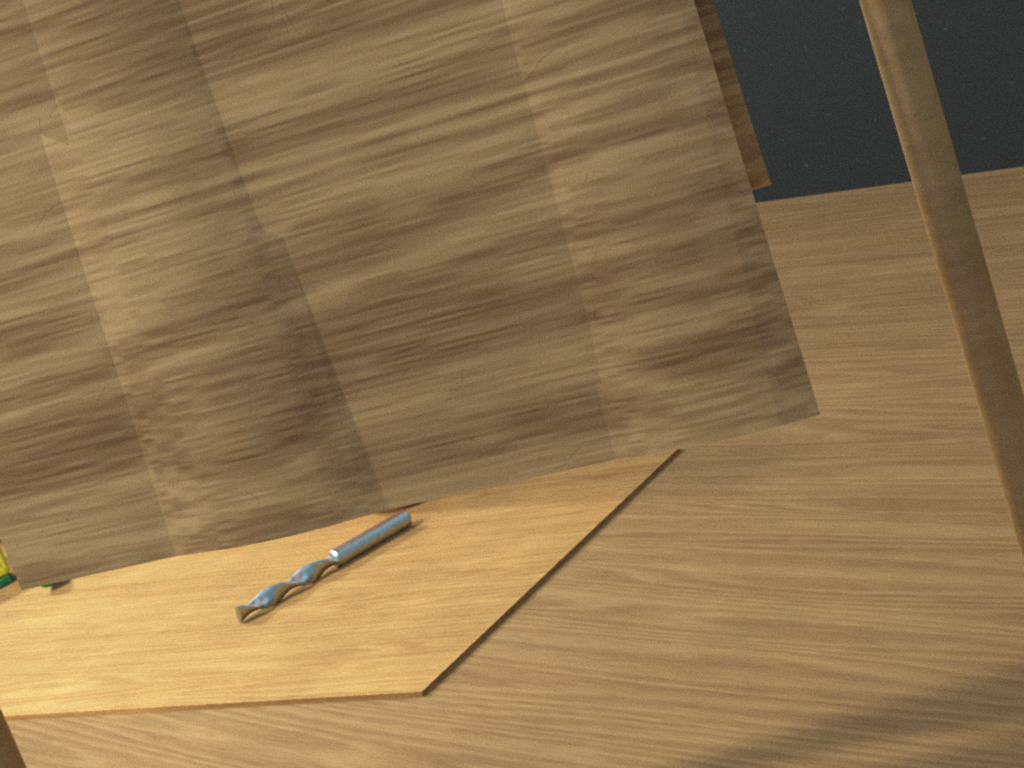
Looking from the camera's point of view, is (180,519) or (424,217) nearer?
(424,217)

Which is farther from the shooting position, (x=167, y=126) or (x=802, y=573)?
(x=802, y=573)

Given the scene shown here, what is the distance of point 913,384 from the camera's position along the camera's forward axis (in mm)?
1011

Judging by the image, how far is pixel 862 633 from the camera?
0.747 metres

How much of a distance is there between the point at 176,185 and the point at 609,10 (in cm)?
14.6

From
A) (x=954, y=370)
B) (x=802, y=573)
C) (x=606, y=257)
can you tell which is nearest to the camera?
(x=606, y=257)

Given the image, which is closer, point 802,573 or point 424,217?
point 424,217

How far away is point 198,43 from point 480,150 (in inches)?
3.58

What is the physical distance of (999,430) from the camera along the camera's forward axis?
54.5 centimetres

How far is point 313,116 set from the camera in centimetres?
56.9

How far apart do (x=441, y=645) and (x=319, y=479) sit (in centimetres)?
28.7

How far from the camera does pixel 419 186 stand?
1.856 ft

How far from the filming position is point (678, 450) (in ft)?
3.391

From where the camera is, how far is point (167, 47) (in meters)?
0.576

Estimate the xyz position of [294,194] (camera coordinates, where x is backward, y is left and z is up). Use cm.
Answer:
(-57.9, 6.5, 5.6)

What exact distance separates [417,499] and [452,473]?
0.050ft

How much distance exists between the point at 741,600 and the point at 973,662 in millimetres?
141

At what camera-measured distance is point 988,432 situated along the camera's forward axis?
54.9 cm

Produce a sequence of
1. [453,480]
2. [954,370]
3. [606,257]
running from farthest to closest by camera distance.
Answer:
[954,370] → [453,480] → [606,257]

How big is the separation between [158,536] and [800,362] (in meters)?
0.221

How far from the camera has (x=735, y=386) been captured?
55.2 centimetres

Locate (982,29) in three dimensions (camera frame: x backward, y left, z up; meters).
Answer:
(-1.371, -0.331, 0.249)

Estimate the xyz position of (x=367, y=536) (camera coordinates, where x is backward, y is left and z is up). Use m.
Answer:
(-1.041, 0.077, -0.081)
